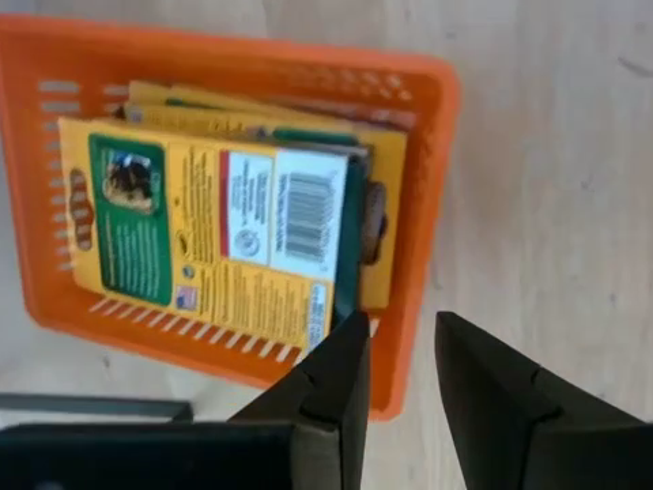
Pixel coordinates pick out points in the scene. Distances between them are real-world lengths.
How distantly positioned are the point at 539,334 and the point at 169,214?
15.9 centimetres

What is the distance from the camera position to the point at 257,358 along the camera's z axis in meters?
0.168

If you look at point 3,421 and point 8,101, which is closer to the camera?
point 8,101

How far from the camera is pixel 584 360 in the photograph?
180 millimetres

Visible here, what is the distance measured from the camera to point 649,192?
0.153m

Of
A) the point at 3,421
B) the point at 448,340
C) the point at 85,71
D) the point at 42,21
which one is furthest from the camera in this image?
the point at 3,421

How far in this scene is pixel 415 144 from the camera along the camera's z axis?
0.149m

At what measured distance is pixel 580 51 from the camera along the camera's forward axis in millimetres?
147

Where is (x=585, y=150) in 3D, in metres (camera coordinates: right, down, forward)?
(0.096, -0.035, 0.156)

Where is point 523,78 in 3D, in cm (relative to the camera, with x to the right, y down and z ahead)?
(7.2, -6.1, 15.6)

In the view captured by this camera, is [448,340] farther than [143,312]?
No

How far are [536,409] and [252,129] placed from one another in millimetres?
128

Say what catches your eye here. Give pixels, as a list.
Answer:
- orange tray (418, 162)

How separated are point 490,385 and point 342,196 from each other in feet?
0.282

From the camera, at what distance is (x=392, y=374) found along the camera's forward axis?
147mm

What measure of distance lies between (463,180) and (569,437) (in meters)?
0.138

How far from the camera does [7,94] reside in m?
0.162

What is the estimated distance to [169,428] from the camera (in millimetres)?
37
